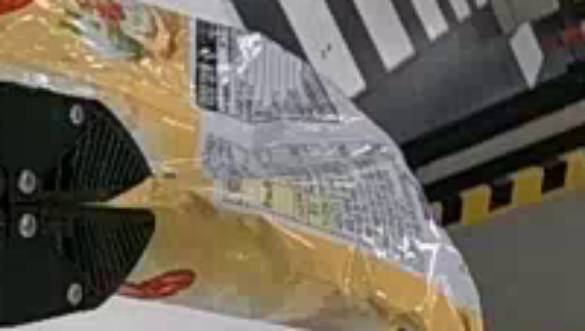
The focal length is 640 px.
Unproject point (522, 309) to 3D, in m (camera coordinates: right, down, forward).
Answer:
(0.835, 0.521, 2.214)

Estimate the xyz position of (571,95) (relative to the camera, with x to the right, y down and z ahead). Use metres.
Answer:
(0.886, -0.223, 1.950)

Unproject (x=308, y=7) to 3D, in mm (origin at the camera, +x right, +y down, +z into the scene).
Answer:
(73, -638, 2621)

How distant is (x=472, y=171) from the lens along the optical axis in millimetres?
1368

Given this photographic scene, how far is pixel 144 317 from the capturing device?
45.9 cm

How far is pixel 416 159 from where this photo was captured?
221.9 centimetres

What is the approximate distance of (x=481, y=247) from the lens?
2243mm

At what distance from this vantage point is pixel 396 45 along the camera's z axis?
3.360 metres

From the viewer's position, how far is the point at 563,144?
1.267m

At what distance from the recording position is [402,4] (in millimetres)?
3705

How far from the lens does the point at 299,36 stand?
2.461 meters

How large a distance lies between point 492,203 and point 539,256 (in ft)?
0.832

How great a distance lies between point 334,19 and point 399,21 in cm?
83.8

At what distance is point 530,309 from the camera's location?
219.9 centimetres
